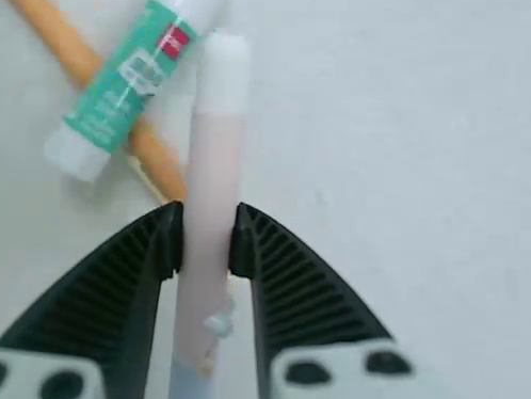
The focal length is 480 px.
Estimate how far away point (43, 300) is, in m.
0.091
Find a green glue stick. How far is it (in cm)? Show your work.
Pixel: (186, 2)
Edges: (116, 48), (162, 81)
Span in pixels = sqrt((162 - 116)^2 + (81 - 48)^2) = 57 px
True span ≈ 1.8 cm
Distance = focal length * true span / span in pixels = 480 * 1.8 / 57 = 15.2 cm
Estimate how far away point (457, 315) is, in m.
0.178
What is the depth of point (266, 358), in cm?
8.3
